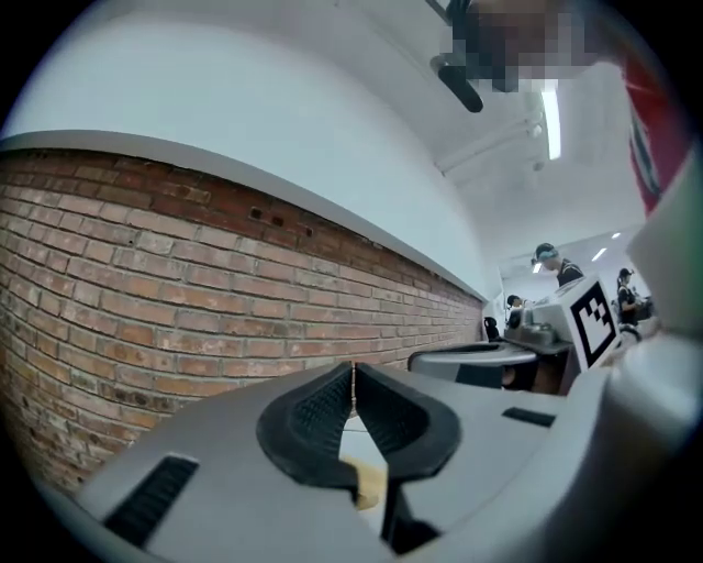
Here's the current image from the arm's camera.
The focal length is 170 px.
When you look at this photo, can you tell me which of the two, pixel (455, 367) or pixel (400, 326), is positioned farther away from the camera that took it?
pixel (400, 326)
Is pixel (395, 199) less than 1500 mm out from the lens?
yes
Does the camera see pixel (481, 163) at a greater distance than pixel (367, 288)?
yes
Which of these two is further from the camera: pixel (420, 224), pixel (237, 331)?
pixel (420, 224)
how far apart pixel (455, 367) and pixel (237, 331)
A rough figure will do.
498 mm
Compute the norm of the vector from pixel (420, 224) to pixel (367, 288). A rough figure will do.
525 mm
